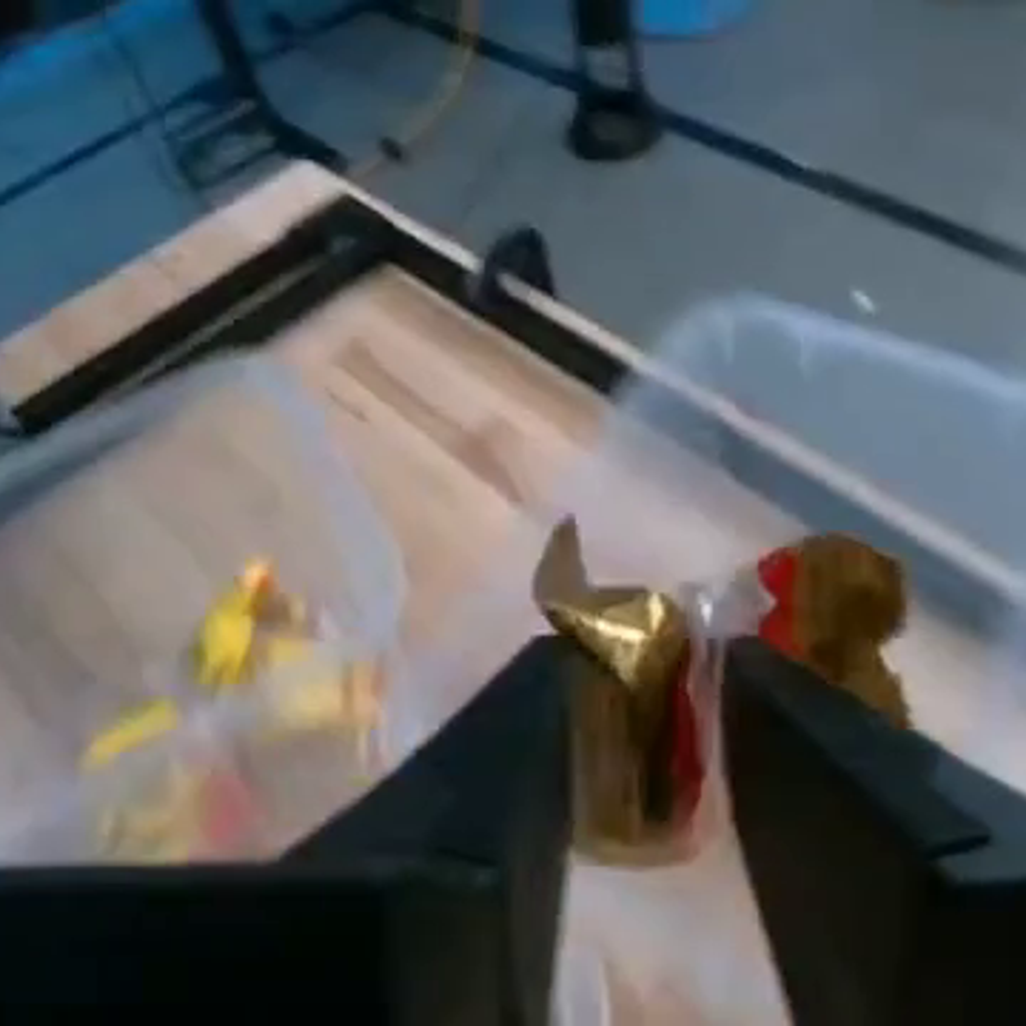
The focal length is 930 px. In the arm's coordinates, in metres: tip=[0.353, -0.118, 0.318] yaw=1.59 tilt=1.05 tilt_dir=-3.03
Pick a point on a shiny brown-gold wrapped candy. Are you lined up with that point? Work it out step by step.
Shiny brown-gold wrapped candy: at (622, 722)
Spot straight below the gripper: (659, 671)
Error right in the picture: about -0.004 m
Error up in the picture: about -0.009 m
Picture right, in the arm's axes = (cos(yaw), sin(yaw)) = (cos(1.59), sin(1.59)) = (-0.019, 1.000)
Picture up, in the arm's axes = (-sin(yaw), cos(yaw)) = (-1.000, -0.019)
Move = error right * picture right + error up * picture up = -0.004 * (-0.019, 1.000) + (-0.009) * (-1.000, -0.019) = (0.009, -0.004) m
Goal = tip + move = (0.353, -0.118) + (0.009, -0.004) = (0.362, -0.122) m
Length of the move = sqrt(0.009^2 + (-0.004)^2) = 0.010 m
Lined up (within 0.02 m)? 0.010 < 0.02, so yes
